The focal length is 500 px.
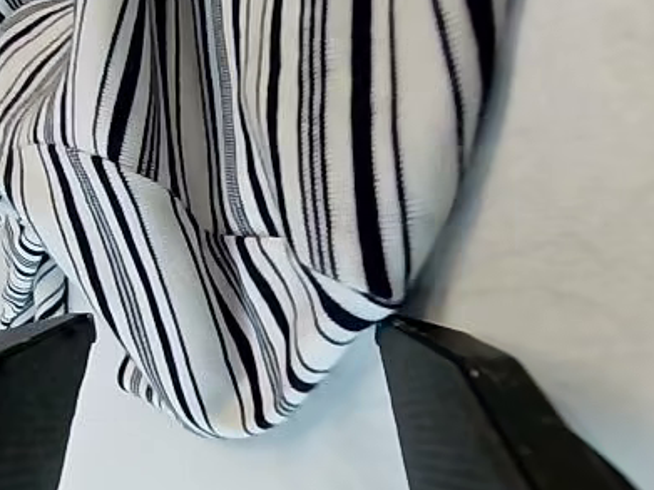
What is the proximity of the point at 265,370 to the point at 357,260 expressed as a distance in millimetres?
40

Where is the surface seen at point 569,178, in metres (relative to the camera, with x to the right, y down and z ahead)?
(0.036, -0.009, 0.084)

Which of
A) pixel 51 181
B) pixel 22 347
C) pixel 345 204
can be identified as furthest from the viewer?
pixel 51 181

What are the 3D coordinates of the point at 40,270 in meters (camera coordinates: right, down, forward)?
(-0.136, 0.011, 0.226)

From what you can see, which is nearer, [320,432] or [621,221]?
[621,221]

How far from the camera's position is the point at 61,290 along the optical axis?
0.754 feet

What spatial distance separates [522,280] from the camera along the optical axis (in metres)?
0.087

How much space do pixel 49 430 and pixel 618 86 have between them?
99mm

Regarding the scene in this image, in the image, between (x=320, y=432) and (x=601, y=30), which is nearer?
(x=601, y=30)

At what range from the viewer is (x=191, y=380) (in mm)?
121

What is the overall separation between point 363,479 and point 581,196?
2.71 inches

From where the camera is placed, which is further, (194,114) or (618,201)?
(194,114)

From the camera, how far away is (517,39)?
0.090m

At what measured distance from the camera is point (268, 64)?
106 millimetres

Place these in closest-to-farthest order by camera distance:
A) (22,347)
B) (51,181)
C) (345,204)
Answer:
(22,347), (345,204), (51,181)

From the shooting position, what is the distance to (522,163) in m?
0.088

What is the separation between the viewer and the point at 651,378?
76 millimetres

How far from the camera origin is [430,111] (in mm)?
88

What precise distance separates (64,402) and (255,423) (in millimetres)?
51

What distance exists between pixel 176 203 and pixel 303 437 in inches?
2.59

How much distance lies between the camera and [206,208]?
0.425 ft

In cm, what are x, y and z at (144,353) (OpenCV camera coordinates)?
(-4.8, 2.8, 12.5)

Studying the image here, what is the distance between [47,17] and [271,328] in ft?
0.478
